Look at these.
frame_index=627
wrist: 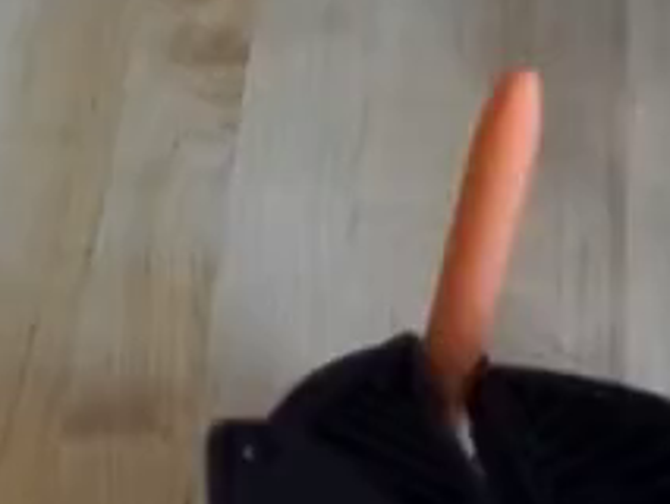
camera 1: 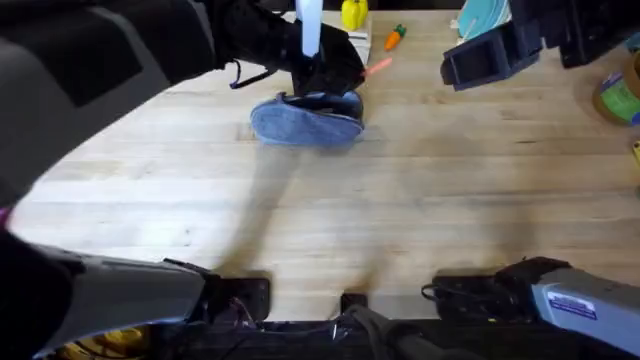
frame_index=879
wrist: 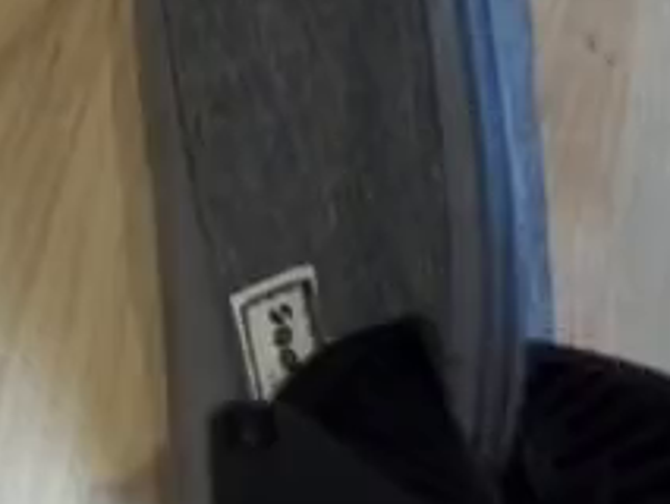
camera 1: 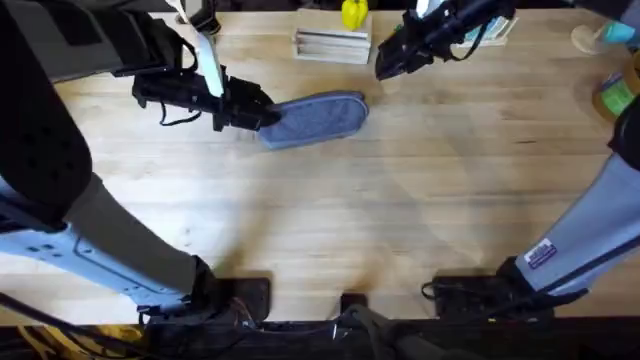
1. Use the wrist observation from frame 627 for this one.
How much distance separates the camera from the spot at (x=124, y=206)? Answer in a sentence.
It's about 41.8 cm away.
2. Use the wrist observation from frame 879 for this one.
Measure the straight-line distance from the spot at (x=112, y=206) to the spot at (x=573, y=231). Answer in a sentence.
That's roughly 12.0 cm.
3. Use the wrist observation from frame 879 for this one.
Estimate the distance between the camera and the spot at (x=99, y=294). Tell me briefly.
Approximately 26.7 cm.
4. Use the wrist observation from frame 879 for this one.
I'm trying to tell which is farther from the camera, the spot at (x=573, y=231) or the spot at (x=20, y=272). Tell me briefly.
The spot at (x=573, y=231), by depth.
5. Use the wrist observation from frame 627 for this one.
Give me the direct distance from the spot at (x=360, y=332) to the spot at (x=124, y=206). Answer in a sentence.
The distance is about 9.9 cm.
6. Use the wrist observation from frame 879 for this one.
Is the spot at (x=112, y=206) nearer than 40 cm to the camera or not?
yep
